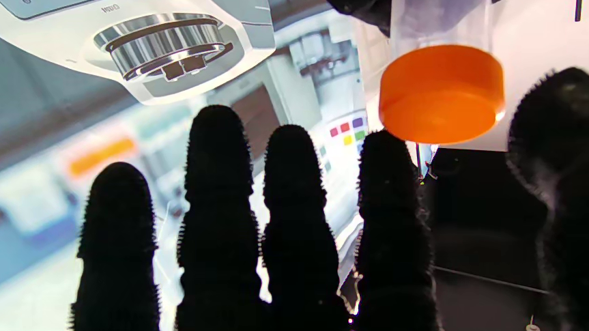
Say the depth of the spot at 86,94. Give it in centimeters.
approx. 58.4 cm
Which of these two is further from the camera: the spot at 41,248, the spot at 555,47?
the spot at 555,47
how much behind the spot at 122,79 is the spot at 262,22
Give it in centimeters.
approx. 35.6 cm
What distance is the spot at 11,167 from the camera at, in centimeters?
approx. 50.3 cm
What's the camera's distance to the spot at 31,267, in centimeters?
approx. 51.5 cm
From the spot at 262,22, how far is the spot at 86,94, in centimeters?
approx. 54.0 cm
